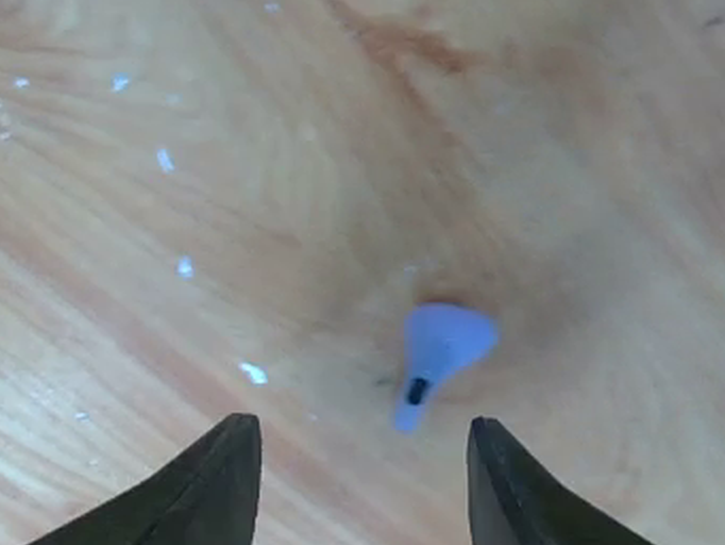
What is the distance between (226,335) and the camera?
16.0 centimetres

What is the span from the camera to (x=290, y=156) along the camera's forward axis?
0.456 feet

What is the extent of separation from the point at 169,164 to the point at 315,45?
0.108ft

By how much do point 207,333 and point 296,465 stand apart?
0.126 ft

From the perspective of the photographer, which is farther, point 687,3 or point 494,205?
point 494,205

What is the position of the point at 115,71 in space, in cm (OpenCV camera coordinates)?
(-3.9, -3.1, 13.4)

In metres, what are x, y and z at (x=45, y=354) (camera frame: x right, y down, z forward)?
(-0.063, 0.017, 0.167)

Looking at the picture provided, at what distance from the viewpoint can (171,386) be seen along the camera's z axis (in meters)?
0.169

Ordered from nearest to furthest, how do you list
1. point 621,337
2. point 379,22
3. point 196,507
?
point 196,507, point 379,22, point 621,337

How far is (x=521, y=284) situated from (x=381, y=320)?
0.088 feet

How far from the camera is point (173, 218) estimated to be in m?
0.147

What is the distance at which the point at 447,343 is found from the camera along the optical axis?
0.156m

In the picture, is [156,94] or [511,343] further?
[511,343]

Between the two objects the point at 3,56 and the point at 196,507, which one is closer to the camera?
the point at 196,507

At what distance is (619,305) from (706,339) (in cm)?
1.9

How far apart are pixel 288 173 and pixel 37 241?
4.9 centimetres

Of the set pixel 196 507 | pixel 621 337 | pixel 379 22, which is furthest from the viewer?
pixel 621 337

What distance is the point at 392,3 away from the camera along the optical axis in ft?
0.408

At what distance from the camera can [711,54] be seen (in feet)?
0.406

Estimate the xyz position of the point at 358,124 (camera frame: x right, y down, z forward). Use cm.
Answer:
(-0.1, -2.3, 13.5)

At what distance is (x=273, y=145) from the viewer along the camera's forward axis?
0.138m

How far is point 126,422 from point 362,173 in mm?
78

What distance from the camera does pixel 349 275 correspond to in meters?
0.150
